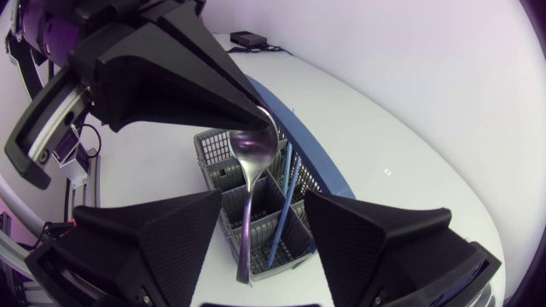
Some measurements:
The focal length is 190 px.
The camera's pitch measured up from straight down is 43°.
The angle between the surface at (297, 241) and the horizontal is 88°.
